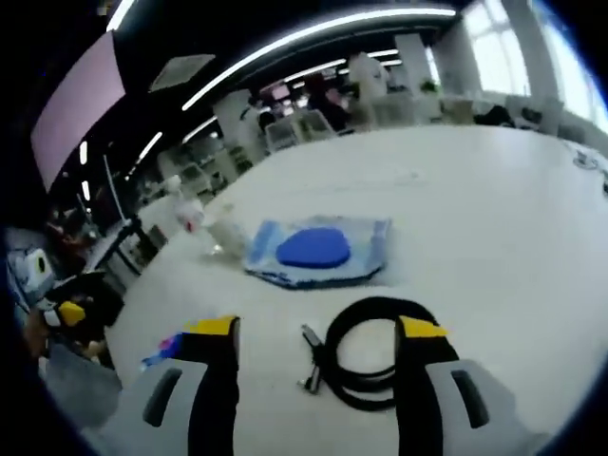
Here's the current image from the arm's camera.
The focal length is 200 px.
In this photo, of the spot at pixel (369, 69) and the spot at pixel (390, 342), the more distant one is the spot at pixel (369, 69).
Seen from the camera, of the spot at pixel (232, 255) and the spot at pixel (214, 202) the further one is the spot at pixel (214, 202).
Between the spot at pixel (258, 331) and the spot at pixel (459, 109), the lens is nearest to the spot at pixel (258, 331).
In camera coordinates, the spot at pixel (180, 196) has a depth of 31.7cm.
